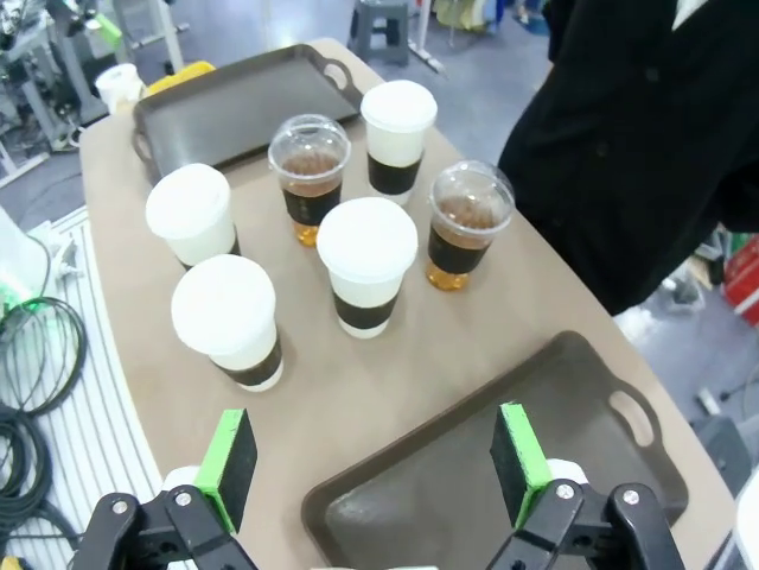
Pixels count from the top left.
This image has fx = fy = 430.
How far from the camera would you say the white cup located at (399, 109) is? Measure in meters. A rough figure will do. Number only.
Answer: 0.47
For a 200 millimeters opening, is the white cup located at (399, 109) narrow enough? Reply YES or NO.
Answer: YES
